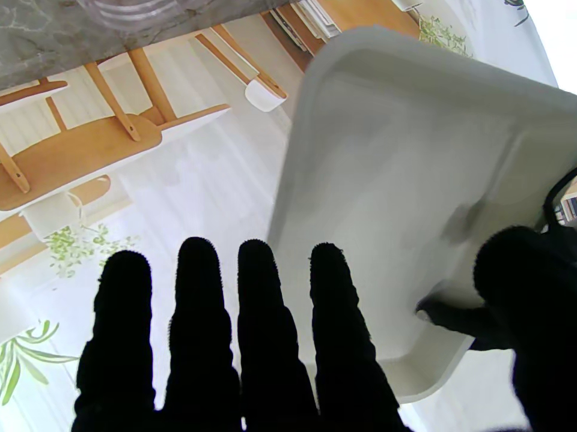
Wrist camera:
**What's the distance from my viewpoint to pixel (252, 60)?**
45.2 cm

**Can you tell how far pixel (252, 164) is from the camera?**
40.4 cm

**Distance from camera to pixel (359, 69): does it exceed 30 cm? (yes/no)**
no

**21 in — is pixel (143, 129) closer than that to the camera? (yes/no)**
yes

